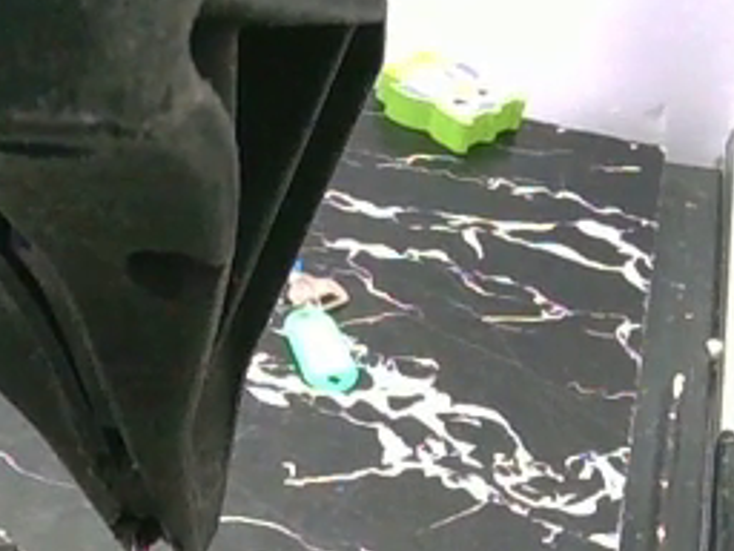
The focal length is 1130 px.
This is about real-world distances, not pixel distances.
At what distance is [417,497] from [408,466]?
17mm

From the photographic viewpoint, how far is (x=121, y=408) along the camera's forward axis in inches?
4.78

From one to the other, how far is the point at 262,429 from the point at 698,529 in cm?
16.9

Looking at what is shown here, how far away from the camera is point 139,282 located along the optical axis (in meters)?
0.099

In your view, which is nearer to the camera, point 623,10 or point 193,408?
point 193,408

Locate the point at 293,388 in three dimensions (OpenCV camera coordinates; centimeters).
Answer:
(-3.0, 4.6, 46.3)

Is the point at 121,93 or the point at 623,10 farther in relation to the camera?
the point at 623,10

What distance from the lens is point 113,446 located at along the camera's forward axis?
0.131 metres

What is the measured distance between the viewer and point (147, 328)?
107mm

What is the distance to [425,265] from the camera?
1.788 feet

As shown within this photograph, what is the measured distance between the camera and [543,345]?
51.0cm

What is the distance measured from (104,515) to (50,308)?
0.157 ft

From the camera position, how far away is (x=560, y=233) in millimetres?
580

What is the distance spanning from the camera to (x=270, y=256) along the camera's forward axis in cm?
15.4

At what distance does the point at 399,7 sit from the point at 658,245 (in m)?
0.196

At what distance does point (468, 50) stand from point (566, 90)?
59 millimetres

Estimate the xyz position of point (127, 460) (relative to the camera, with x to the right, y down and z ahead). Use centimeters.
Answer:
(-2.9, 2.2, 13.5)

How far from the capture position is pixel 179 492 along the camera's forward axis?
0.138 metres

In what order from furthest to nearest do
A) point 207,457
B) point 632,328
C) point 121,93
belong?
point 632,328
point 207,457
point 121,93

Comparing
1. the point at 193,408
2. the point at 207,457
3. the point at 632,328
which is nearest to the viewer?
the point at 193,408

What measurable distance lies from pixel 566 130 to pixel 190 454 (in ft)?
1.810

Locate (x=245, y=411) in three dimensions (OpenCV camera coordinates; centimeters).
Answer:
(-4.9, 5.4, 44.9)
